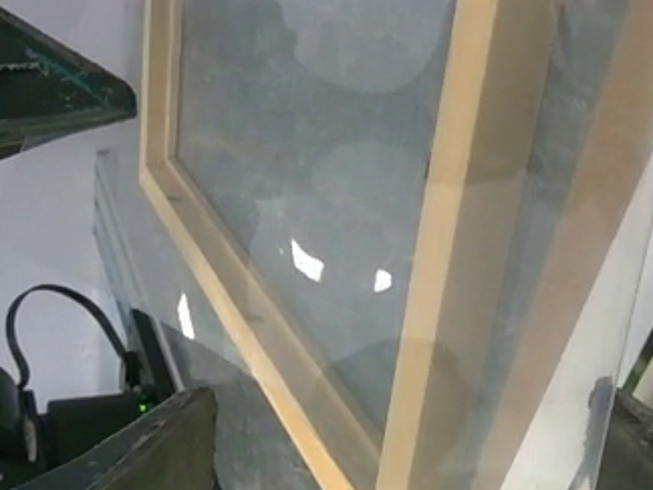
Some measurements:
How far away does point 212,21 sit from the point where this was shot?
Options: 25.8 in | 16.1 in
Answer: 16.1 in
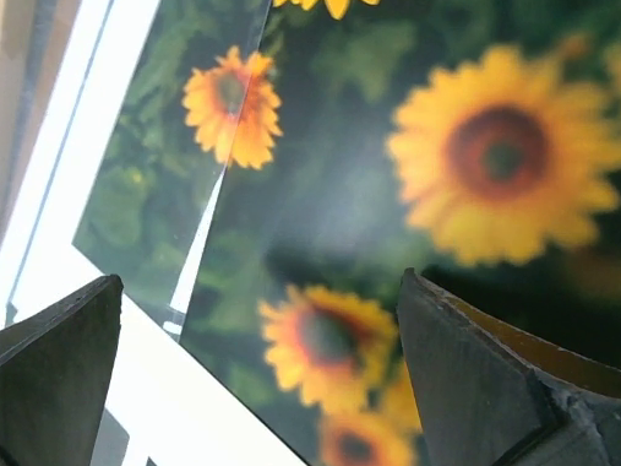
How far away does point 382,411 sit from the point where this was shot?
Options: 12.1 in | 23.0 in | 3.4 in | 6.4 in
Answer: 6.4 in
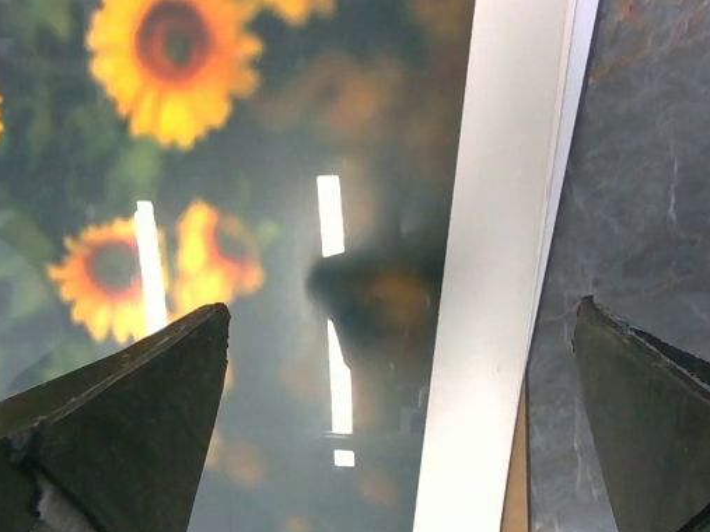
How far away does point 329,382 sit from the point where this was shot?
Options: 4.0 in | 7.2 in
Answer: 7.2 in
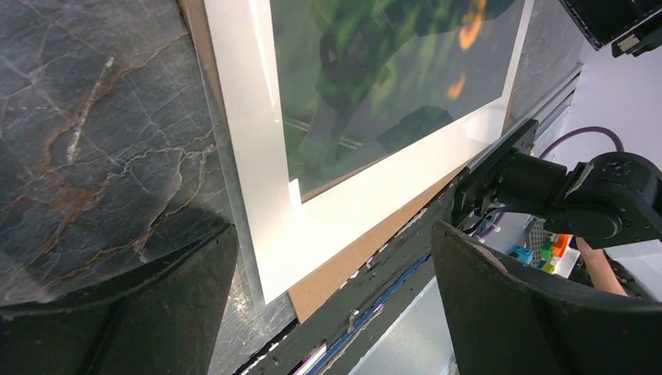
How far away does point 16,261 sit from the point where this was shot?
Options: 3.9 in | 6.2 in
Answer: 3.9 in
